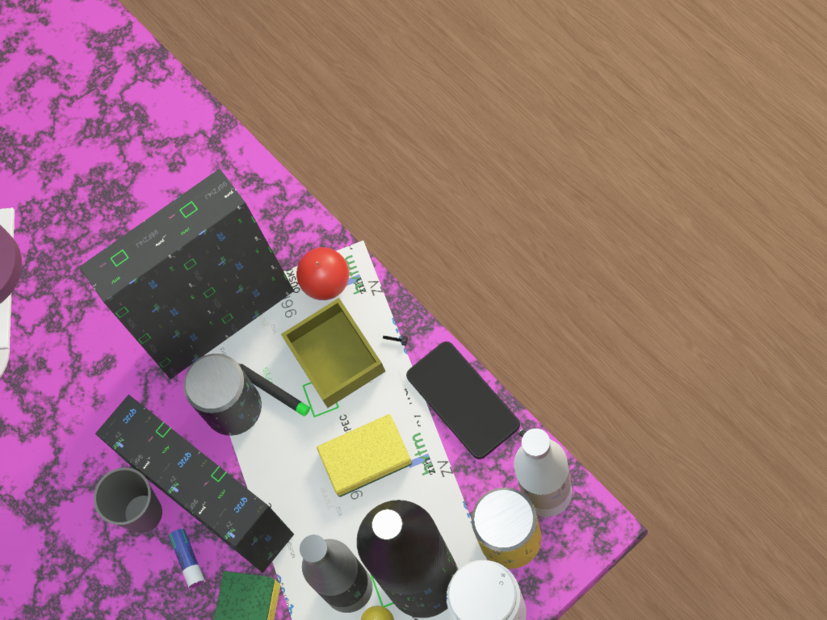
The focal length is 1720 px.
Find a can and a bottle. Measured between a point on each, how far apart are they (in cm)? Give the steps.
Can: at (506, 527), depth ≈ 193.4 cm
Bottle: at (407, 557), depth ≈ 178.3 cm
Offset in the image plane ≈ 11.2 cm
Depth offset = 193.4 - 178.3 = 15.1 cm
Total distance = √(offset in the image plane² + depth offset²) = √(11.2² + 15.1²) = 18.8 cm
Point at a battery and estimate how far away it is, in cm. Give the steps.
Position in the image: (186, 558)
Opposite edges: (175, 531), (197, 585)
Span in the image = √((197 - 175)² + (585 - 531)²) = 58 px
True span ≈ 7.2 cm
Distance = focal length · true span / span in the image = 1720 · 7.2 / 58 = 213.5 cm
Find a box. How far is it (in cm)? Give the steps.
Position in the image: (190, 274)
Opposite edges: (122, 324), (259, 228)
Span in the image = √((259 - 122)² + (324 - 228)²) = 167 px
True span ≈ 19.1 cm
Distance = focal length · true span / span in the image = 1720 · 19.1 / 167 = 196.7 cm
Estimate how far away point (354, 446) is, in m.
2.077
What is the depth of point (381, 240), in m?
3.154
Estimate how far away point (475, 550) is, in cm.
204.2
